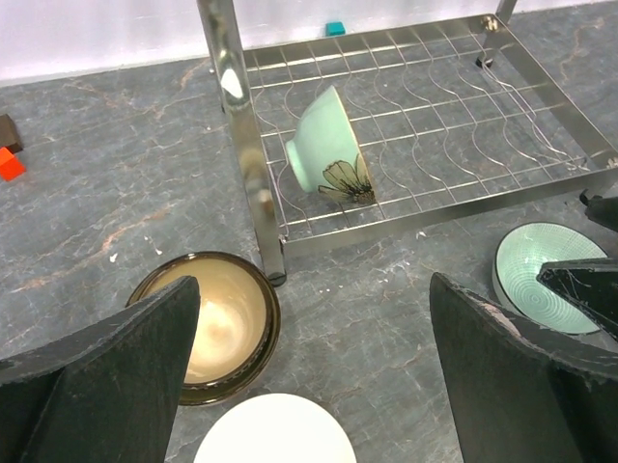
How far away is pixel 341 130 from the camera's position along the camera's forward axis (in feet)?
1.133

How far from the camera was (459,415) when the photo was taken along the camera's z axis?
0.117 metres

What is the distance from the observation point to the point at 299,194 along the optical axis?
48.7cm

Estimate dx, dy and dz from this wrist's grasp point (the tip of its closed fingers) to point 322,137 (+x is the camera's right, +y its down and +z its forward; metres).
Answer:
(0.010, -0.100, 0.209)

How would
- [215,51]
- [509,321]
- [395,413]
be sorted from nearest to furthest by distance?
[509,321] < [215,51] < [395,413]

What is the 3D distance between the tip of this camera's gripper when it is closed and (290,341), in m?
0.261

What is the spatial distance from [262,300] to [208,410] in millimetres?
113

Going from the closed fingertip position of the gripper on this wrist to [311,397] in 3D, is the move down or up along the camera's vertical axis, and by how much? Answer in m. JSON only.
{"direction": "down", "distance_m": 0.128}

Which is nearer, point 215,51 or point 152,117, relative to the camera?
point 215,51

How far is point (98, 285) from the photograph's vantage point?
42.8cm

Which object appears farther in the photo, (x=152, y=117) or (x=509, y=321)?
(x=152, y=117)

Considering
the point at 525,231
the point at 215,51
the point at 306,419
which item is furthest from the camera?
the point at 525,231

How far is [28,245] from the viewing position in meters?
0.453

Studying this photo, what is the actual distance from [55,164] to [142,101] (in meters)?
0.139

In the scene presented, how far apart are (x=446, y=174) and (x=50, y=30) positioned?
56.8cm

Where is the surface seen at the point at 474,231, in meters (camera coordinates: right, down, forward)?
(0.184, 0.001, 0.459)

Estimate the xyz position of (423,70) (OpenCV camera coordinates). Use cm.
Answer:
(16.8, -23.5, 60.6)

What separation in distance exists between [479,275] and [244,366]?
0.259 meters

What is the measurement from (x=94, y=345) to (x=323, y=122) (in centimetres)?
30.2

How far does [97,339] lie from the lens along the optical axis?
0.090m

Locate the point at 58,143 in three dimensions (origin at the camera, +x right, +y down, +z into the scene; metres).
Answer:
(-0.317, -0.112, 0.533)

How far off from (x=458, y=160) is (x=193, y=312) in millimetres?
450

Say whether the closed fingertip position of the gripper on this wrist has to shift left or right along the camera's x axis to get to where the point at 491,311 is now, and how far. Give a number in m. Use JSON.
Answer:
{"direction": "right", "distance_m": 0.044}

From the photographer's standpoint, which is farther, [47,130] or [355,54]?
[355,54]

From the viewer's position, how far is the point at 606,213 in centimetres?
27.5

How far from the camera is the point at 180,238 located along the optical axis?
1.499 ft

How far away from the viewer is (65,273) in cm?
43.5
